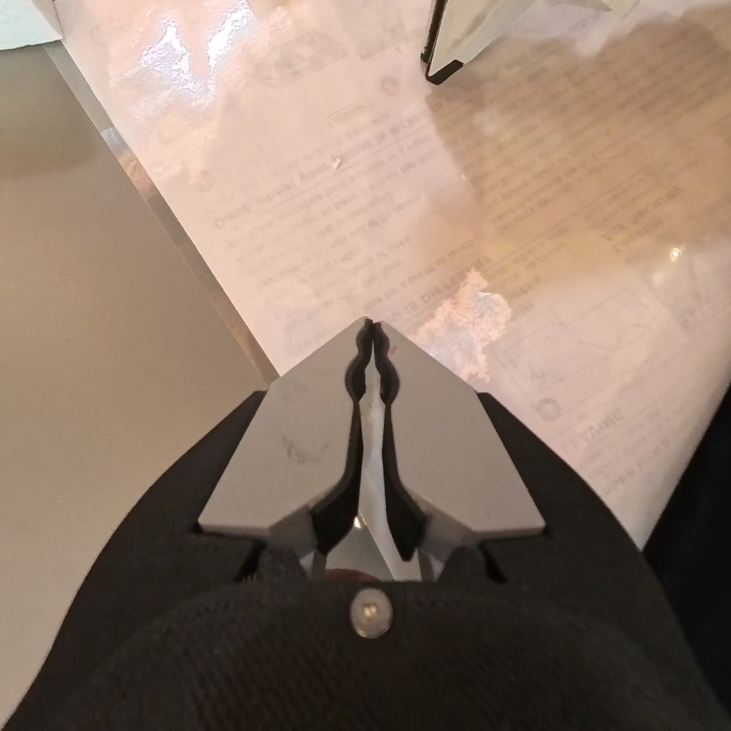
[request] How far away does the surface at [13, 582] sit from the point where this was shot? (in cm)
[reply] About 14 cm.
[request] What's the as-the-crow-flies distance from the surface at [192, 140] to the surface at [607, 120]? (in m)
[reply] About 0.18 m.
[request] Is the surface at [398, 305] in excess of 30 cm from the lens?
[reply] No.
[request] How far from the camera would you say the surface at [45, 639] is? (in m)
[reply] About 0.14 m.
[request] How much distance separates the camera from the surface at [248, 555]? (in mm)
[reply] About 61 mm.
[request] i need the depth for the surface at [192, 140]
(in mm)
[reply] About 141 mm.
